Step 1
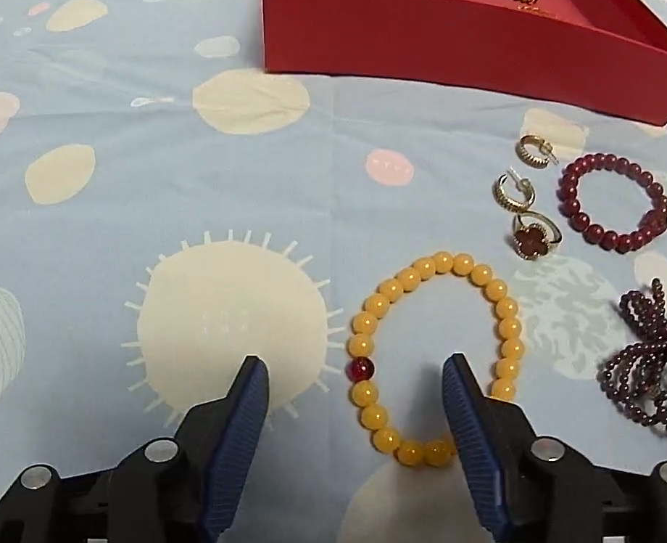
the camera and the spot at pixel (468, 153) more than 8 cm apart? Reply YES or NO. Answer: YES
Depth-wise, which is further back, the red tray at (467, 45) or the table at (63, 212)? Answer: The red tray
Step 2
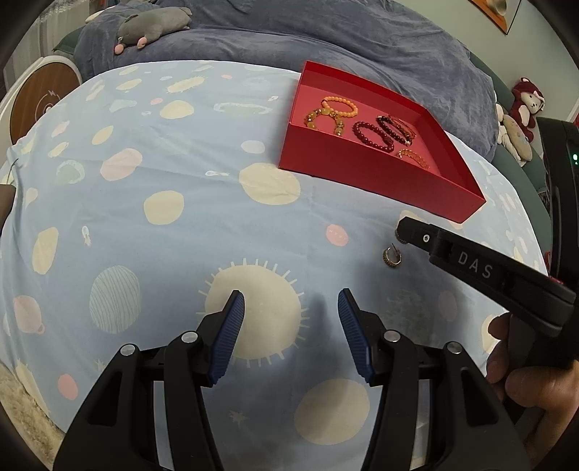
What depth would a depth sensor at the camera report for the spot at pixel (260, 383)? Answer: 10.9 cm
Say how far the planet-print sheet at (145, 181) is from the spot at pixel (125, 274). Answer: 8.4 cm
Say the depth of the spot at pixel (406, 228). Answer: 15.7 cm
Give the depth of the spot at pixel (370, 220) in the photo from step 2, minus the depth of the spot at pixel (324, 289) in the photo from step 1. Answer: 4.6 cm
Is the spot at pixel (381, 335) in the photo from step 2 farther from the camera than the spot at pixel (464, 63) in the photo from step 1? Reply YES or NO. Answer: NO
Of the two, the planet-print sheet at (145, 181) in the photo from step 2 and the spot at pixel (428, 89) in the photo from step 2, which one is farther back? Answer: The spot at pixel (428, 89) in the photo from step 2
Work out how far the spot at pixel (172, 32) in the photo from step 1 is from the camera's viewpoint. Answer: 21.4 cm
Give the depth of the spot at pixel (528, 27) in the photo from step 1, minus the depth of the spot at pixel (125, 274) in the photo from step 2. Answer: 4.7 cm
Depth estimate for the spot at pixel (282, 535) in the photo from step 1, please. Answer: 10.5 cm
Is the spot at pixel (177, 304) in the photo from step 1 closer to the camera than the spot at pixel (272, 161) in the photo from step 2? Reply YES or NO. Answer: YES
